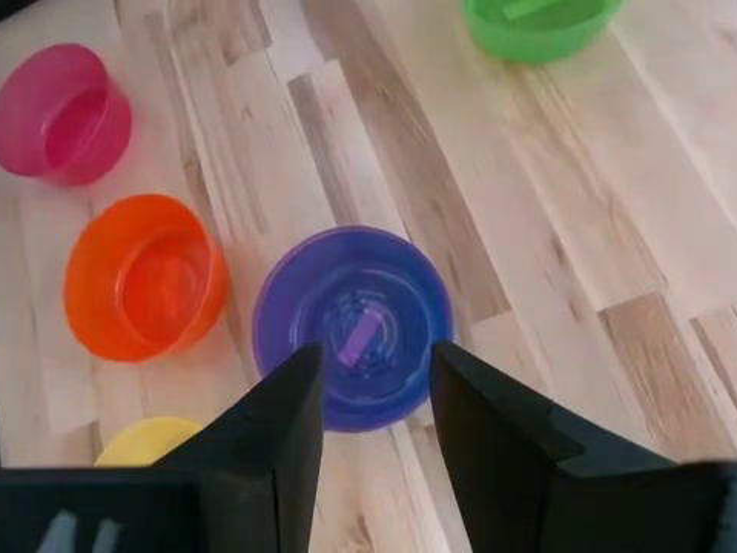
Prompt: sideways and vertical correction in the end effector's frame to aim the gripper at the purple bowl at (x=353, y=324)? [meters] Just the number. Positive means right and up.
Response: [0.002, -0.090]

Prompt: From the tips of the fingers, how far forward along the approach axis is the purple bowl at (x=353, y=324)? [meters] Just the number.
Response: 0.205

